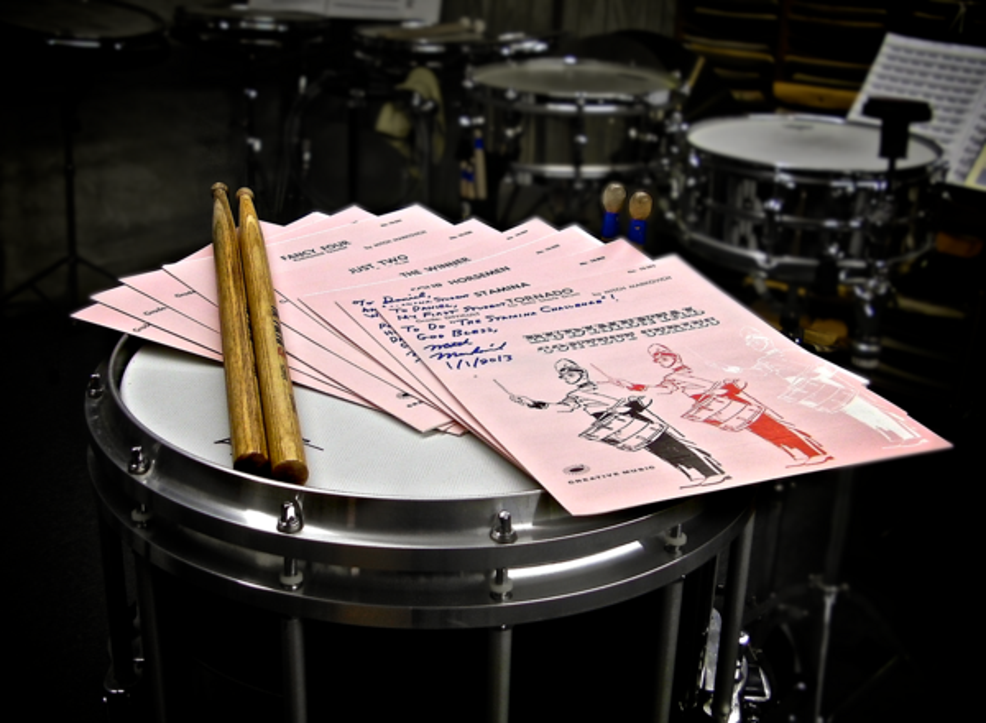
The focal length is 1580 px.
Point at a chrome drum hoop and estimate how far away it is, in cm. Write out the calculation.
Position in the image: (382, 534)
Edge pixels: (101, 500), (707, 559)
Apparent size = sqrt((707 - 101)**2 + (559 - 500)**2) = 609 px
Physical size ~ 33.2 cm
Depth = focal length * physical size / apparent size = 1580 * 33.2 / 609 = 86.1 cm
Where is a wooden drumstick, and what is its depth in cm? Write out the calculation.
Position in the image: (270, 350)
Edge pixels: (240, 189), (296, 482)
Apparent size = sqrt((296 - 240)**2 + (482 - 189)**2) = 298 px
Physical size ~ 17.4 cm
Depth = focal length * physical size / apparent size = 1580 * 17.4 / 298 = 92.3 cm
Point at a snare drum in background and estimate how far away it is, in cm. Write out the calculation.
Position in the image: (804, 194)
Edge pixels: (679, 191), (932, 201)
Apparent size = sqrt((932 - 679)**2 + (201 - 191)**2) = 253 px
Physical size ~ 36.5 cm
Depth = focal length * physical size / apparent size = 1580 * 36.5 / 253 = 227.9 cm
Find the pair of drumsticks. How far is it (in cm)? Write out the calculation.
Position in the image: (252, 347)
Edge pixels: (225, 186), (275, 478)
Apparent size = sqrt((275 - 225)**2 + (478 - 186)**2) = 296 px
Physical size ~ 17.6 cm
Depth = focal length * physical size / apparent size = 1580 * 17.6 / 296 = 93.9 cm
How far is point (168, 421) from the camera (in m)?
0.93
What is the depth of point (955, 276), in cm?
288.8
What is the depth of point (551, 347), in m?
0.99
